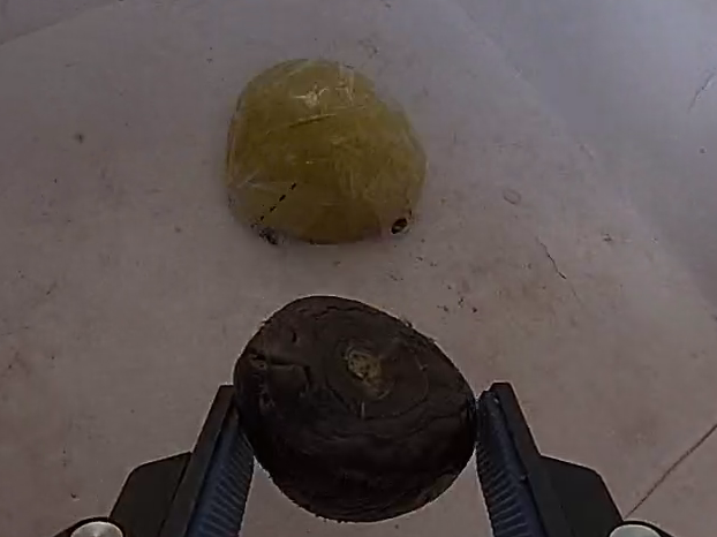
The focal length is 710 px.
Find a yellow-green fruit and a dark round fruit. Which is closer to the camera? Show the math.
Yellow-green fruit: at (327, 163), depth ≈ 19.8 cm
Dark round fruit: at (359, 417), depth ≈ 10.8 cm
Compare the depths: 10.8 < 19.8
Answer: dark round fruit
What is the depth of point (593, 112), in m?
0.24
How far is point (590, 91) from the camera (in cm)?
24.2
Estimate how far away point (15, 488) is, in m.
0.16
